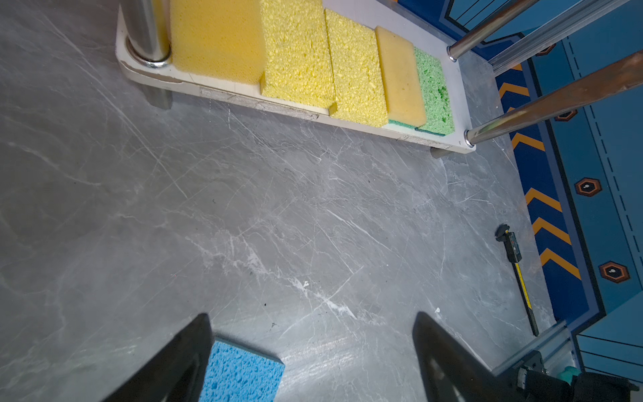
For the blue sponge at (244, 374) to end up at the green sponge at (438, 124), does it shift right or left?
=> right
To avoid the blue sponge at (244, 374), does the gripper need to move down or up in the image?
=> up
Hey, can you tell me whether the green sponge at (438, 124) is closer to the camera or farther from it than the blue sponge at (244, 374)?
=> farther
which way does the blue sponge at (244, 374) move in the image to get to the green sponge at (438, 124), up or down?
=> up
